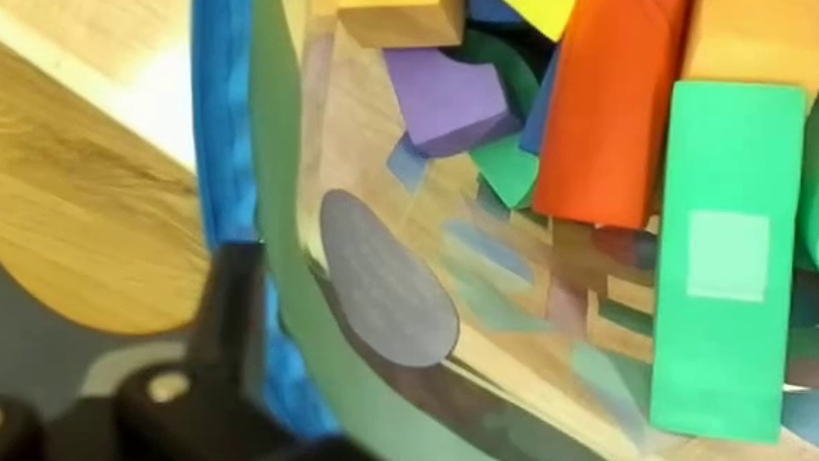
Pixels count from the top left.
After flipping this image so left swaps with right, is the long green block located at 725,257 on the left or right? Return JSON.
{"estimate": "left"}
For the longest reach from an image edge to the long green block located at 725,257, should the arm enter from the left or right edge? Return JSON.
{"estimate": "left"}
